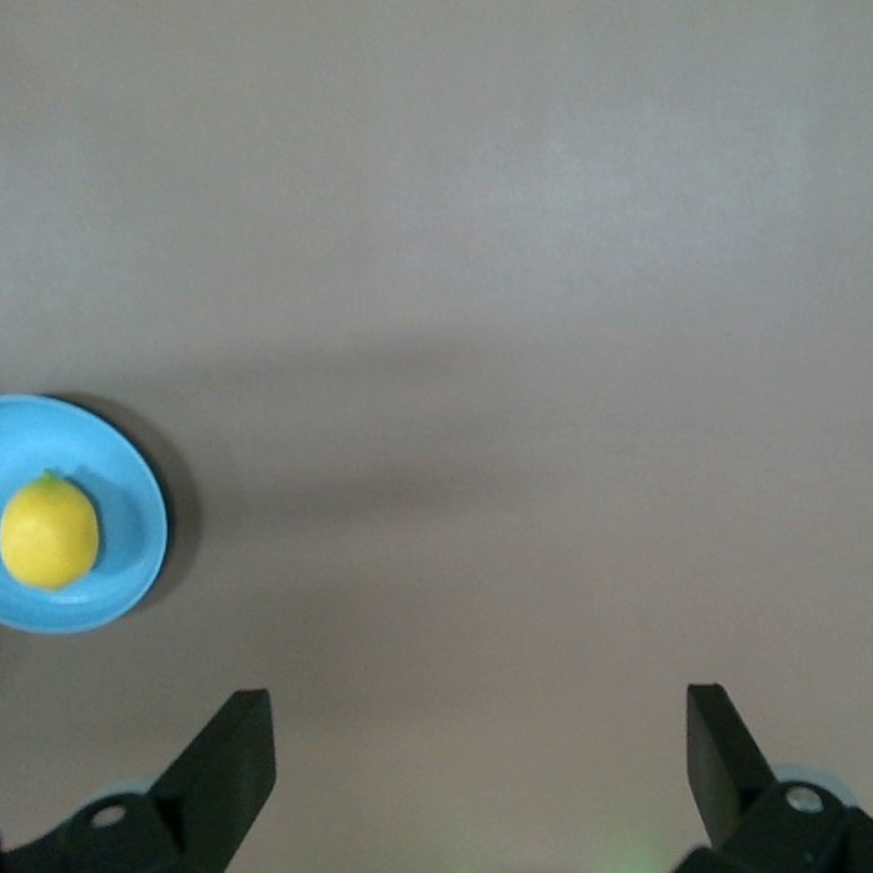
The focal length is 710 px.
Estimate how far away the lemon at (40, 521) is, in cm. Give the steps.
Actual size ≈ 7.7 cm
Edges: (21, 490), (75, 578)
Size in the image = sqrt((75 - 21)^2 + (578 - 490)^2) = 103 px
Distance = focal length * actual size / size in the image = 710 * 7.7 / 103 = 53.1 cm
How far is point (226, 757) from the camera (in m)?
0.13
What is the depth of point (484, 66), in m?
0.51
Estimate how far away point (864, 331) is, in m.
0.57
